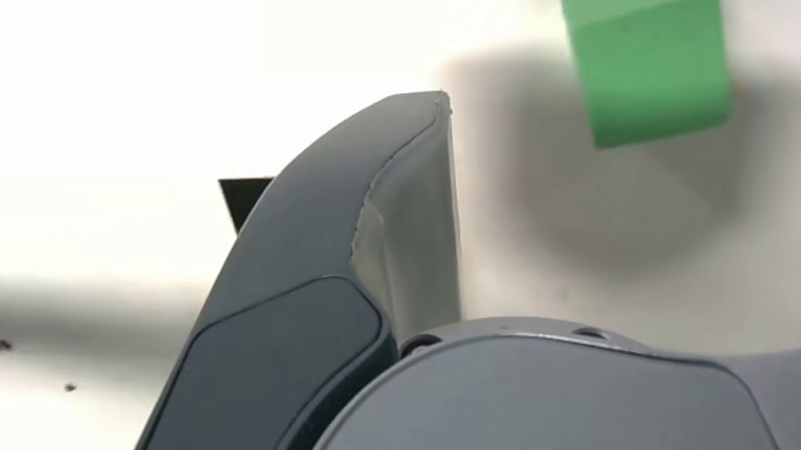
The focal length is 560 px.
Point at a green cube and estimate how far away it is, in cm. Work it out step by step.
Pixel: (646, 40)
Opposite edges: (579, 72), (723, 37)
Size in the image = sqrt((723 - 579)^2 + (72 - 37)^2) = 148 px
True size: about 3.9 cm
Depth = focal length * true size / size in the image = 560 * 3.9 / 148 = 14.8 cm
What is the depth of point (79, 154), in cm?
24.4
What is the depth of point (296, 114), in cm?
22.2
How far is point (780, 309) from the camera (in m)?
0.241
